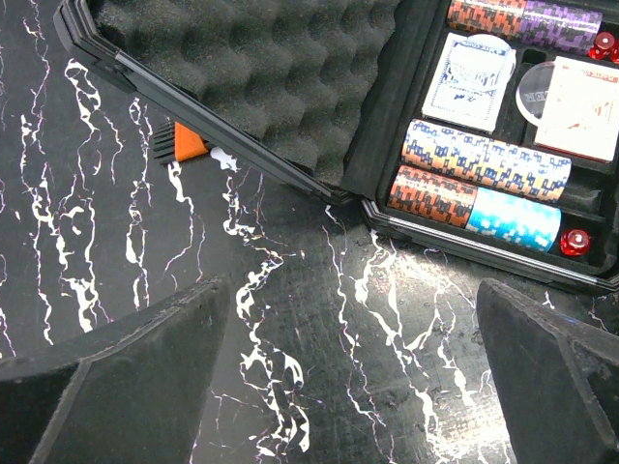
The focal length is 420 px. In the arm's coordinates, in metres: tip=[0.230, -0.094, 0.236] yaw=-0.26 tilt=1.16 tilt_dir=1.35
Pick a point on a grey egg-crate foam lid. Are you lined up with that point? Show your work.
Grey egg-crate foam lid: at (273, 58)
Spot straight below the gripper: (375, 326)
Offset right in the picture ≈ -0.065 m
Offset up in the picture ≈ 0.174 m
Picture right, in the arm's axes = (cos(yaw), sin(yaw)) = (cos(-0.26), sin(-0.26)) = (0.966, -0.257)
Picture up, in the arm's axes = (-sin(yaw), cos(yaw)) = (0.257, 0.966)
Move = offset right × picture right + offset up × picture up = -0.065 × (0.966, -0.257) + 0.174 × (0.257, 0.966) = (-0.018, 0.185) m
Goal = tip + move = (0.230, -0.094) + (-0.018, 0.185) = (0.212, 0.091) m
Length of the move = √((-0.018)² + 0.185²) = 0.186 m
Lined up (within 0.02 m)? 0.186 ≥ 0.02, so no
